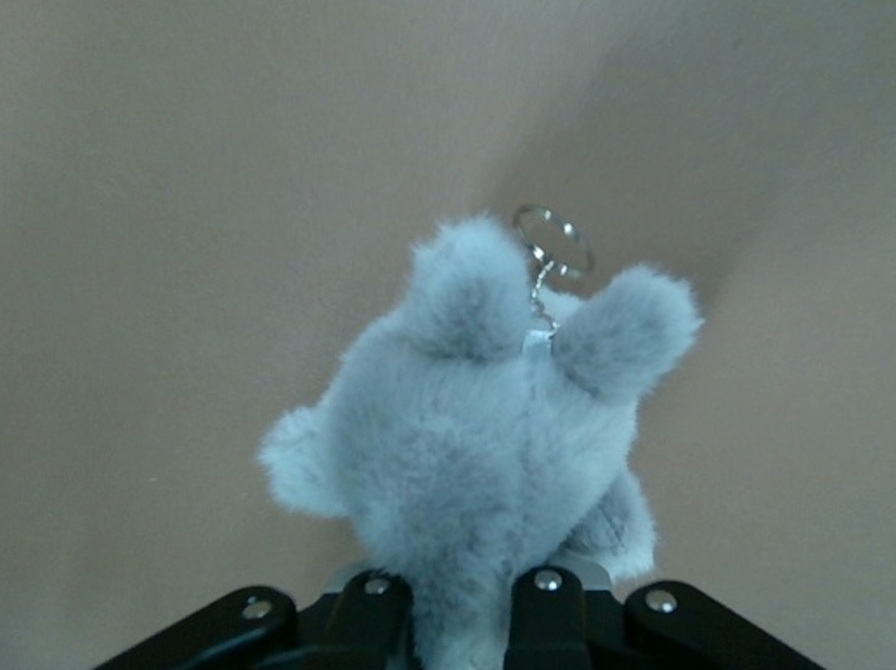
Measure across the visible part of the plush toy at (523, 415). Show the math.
Actual size ≈ 8.1 cm
Opposite edges: (364, 546), (685, 284)
Size in pixels = √((685 - 364)² + (546 - 284)²) = 414 px
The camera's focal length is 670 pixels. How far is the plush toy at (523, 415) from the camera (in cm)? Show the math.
Depth = focal length × actual size / size in pixels = 670 × 8.1 / 414 = 13.1 cm
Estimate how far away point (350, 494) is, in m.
0.131
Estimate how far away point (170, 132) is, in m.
0.217
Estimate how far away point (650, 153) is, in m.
0.213
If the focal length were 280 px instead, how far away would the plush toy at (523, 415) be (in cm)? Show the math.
Depth = focal length × actual size / size in pixels = 280 × 8.1 / 414 = 5.5 cm
